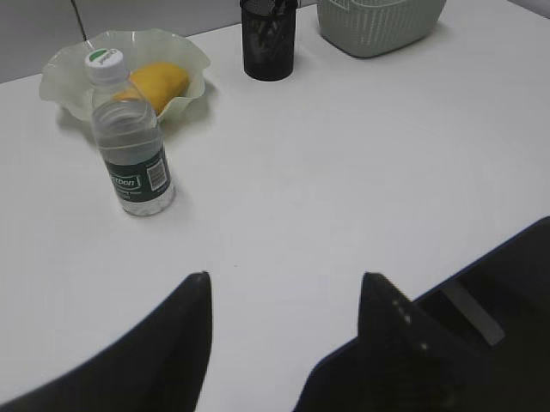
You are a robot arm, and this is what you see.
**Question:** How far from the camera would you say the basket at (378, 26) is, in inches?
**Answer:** 25.2 inches or so.

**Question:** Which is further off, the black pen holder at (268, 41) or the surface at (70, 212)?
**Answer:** Farther: the black pen holder at (268, 41)

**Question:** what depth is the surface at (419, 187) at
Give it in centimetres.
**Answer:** Maybe 48.7 centimetres.

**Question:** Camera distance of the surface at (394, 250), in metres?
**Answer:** It's roughly 0.427 metres from the lens.

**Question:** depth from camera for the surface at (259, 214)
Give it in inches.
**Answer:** The depth is 18.0 inches.

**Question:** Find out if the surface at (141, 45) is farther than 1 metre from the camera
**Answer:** No

